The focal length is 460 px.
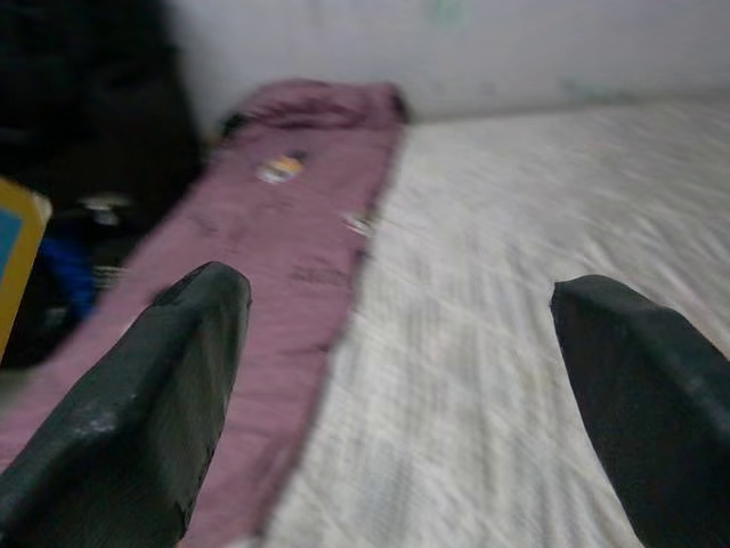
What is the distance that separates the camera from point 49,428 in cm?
5.5

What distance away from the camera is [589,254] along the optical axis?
63.3 cm

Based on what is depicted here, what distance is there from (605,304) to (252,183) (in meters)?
0.879

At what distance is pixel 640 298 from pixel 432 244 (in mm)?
623

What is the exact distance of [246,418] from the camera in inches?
18.70

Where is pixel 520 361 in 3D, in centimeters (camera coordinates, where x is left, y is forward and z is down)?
(-16.7, 50.2, 9.9)

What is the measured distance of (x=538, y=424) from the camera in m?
0.441

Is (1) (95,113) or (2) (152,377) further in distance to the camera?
(1) (95,113)

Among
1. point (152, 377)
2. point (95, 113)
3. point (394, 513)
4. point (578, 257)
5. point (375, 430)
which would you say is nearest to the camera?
point (152, 377)

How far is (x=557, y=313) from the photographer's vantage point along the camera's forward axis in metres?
0.103

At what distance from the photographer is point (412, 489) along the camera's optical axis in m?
0.408

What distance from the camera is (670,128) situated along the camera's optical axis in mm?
917

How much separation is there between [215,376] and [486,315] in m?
0.516

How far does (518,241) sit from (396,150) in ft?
1.355

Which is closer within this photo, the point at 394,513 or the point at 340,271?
the point at 394,513

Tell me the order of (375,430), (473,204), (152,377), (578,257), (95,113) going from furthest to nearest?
(95,113) > (473,204) > (578,257) > (375,430) > (152,377)

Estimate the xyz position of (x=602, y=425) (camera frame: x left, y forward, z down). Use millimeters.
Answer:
(-42, 83, 28)

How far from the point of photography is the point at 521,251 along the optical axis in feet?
2.160

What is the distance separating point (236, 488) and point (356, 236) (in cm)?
42.1

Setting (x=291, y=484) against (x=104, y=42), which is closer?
(x=291, y=484)

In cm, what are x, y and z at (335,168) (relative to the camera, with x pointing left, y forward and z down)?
(6.0, 89.6, -19.5)

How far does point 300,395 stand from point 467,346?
0.639 feet

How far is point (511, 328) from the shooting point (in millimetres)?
544
